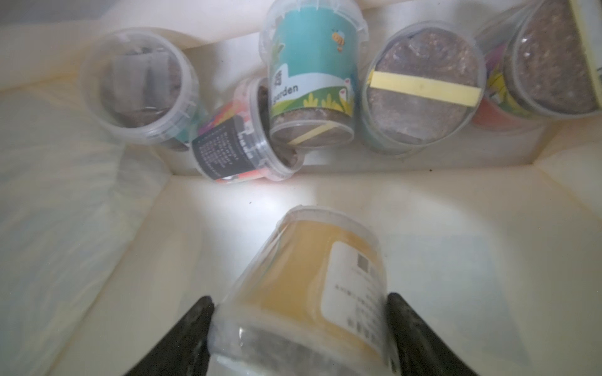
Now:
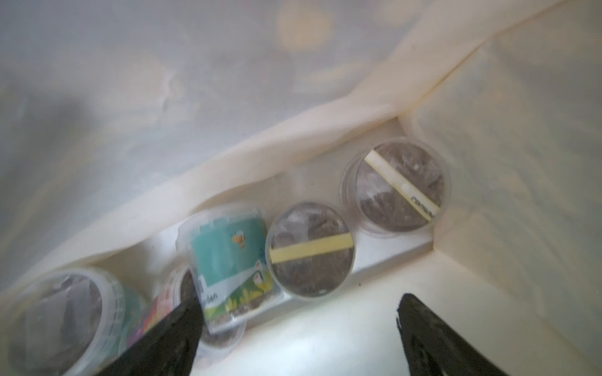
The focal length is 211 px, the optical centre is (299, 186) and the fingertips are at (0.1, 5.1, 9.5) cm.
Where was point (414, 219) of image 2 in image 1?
[578, 100]
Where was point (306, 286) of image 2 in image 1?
[397, 128]
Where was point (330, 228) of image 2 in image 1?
[458, 73]
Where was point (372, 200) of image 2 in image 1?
[537, 57]
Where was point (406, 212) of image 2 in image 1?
[574, 87]
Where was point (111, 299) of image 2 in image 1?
[189, 80]
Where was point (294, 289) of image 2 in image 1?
[381, 126]
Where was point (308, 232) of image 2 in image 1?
[428, 68]
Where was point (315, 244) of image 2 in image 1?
[430, 85]
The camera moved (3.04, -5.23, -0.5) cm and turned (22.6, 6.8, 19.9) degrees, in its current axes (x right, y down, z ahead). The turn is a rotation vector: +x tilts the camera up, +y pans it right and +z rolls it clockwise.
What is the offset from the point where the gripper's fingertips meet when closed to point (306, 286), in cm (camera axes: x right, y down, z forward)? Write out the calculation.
Same point in image 1: (397, 128)
Lens distortion: small, but non-square pixels can throw off triangulation
Depth ≈ 12.7 cm
Right of the camera ≈ 0.4 cm
Down from the camera ≈ 5.6 cm
Offset = (right, down, depth) − fingertips = (0.4, 5.6, 12.7) − (0.1, 5.1, 9.5) = (0.3, 0.5, 3.2) cm
Between the fingers? no
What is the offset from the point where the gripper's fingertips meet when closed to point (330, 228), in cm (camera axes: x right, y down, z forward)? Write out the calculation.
Same point in image 1: (458, 73)
Lens distortion: small, but non-square pixels can throw off triangulation
Depth ≈ 13.4 cm
Right of the camera ≈ 2.0 cm
Down from the camera ≈ 2.5 cm
Offset = (right, down, depth) − fingertips = (2.0, 2.5, 13.4) − (0.1, 5.1, 9.5) = (1.9, -2.6, 3.9) cm
Between the fingers? no
